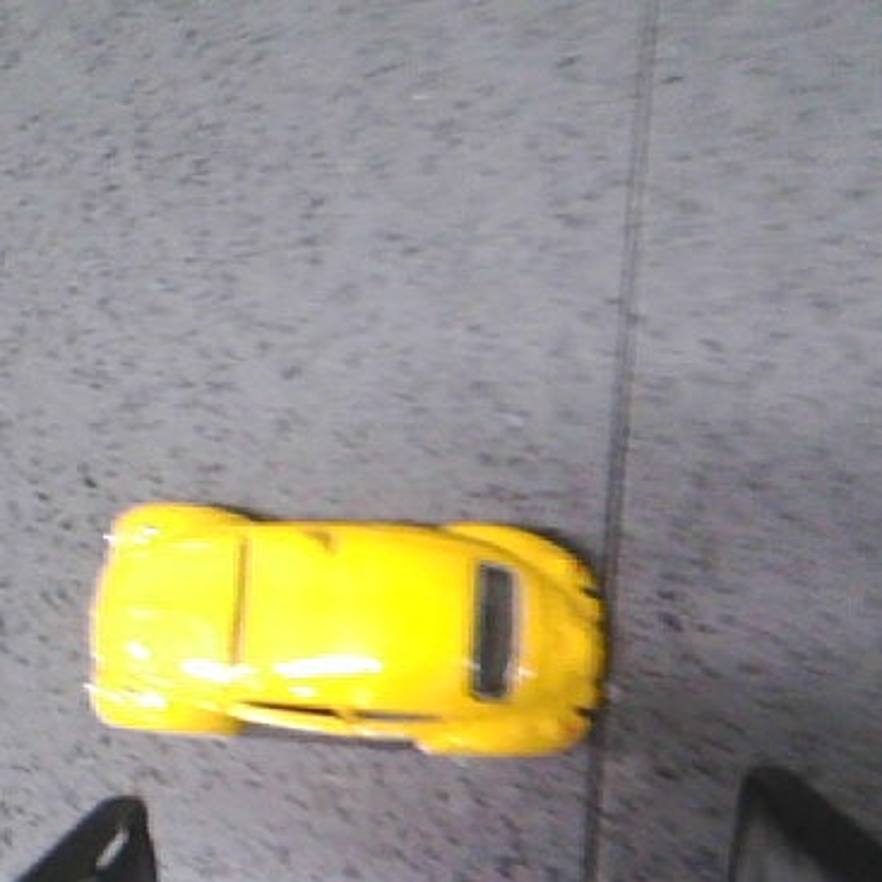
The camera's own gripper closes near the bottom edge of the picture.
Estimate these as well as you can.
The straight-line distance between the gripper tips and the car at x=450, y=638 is 105 mm.
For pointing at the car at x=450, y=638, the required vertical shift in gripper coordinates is down.
